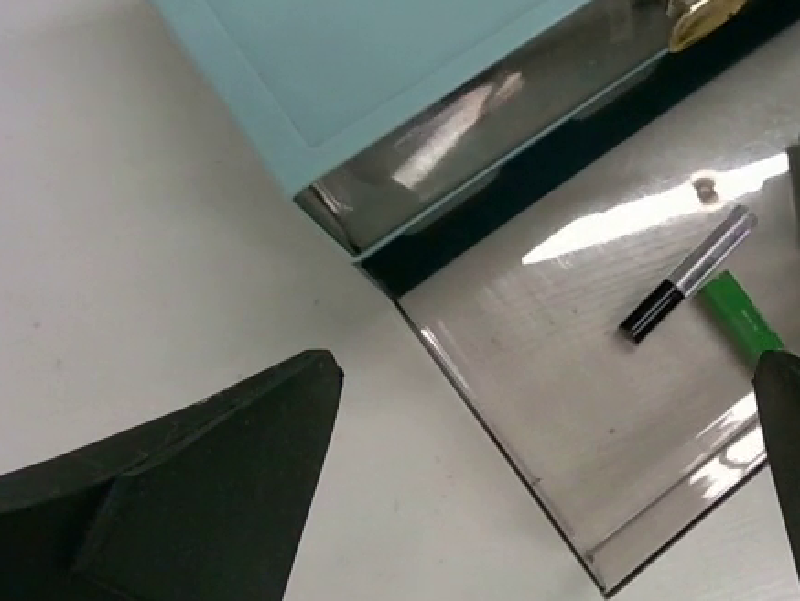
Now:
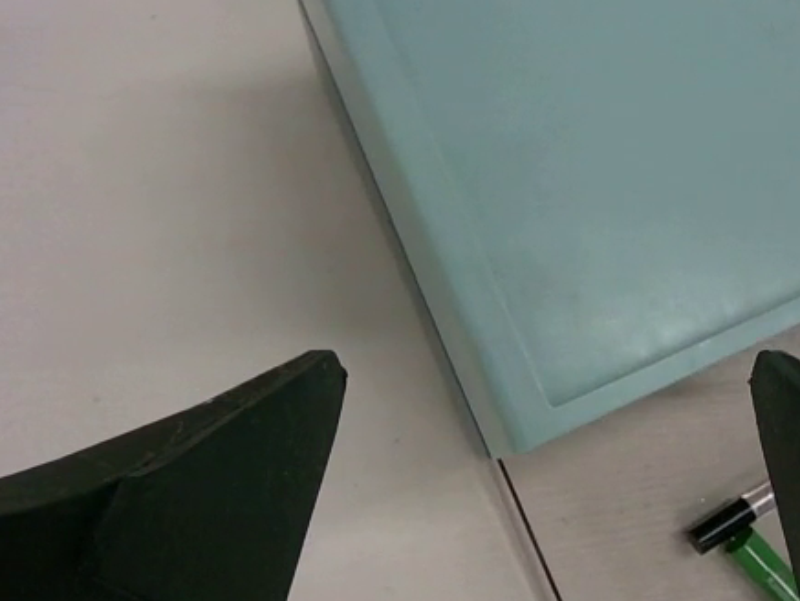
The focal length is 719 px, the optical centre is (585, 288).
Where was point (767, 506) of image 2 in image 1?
[694, 278]
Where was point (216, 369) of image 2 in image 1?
[135, 273]
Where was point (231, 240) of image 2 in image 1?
[124, 156]
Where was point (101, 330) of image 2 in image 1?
[24, 263]
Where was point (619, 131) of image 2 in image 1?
out of view
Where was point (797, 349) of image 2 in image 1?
[704, 127]
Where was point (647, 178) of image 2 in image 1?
out of view
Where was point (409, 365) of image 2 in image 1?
[313, 230]
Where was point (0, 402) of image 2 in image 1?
out of view
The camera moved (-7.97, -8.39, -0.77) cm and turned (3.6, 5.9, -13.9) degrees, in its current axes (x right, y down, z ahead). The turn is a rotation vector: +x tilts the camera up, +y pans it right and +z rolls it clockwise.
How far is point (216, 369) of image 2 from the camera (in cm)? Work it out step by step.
In image 1: (135, 273)
Lens distortion: small
Without the rotation = (135, 273) rotated by (-3.6, -5.9, 13.9) degrees = (40, 194)
Disparity in x = 40 - 216 = -176 px
Pixels from centre = 40 - 585 = -545 px
Depth = (focal length * move right - pixels from centre * move ahead) / disparity = (719 * (-7.97) - (-545) * (-0.77)) / (-176) = (-5730.43 - 419.65) / (-176) = -6150.08 / (-176) = 34.9 cm
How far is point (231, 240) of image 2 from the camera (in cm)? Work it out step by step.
In image 1: (124, 156)
Lens distortion: small
Without the rotation = (124, 156) rotated by (-3.6, -5.9, 13.9) degrees = (64, 72)
Disparity in y = 72 - 240 = -168 px
Pixels from centre = 72 - 288 = -216 px
Depth = (focal length * move down - pixels from centre * move ahead) / disparity = (719 * (-8.39) - (-216) * (-0.77)) / (-168) = (-6032.41 - 166.32) / (-168) = -6198.73 / (-168) = 36.9 cm
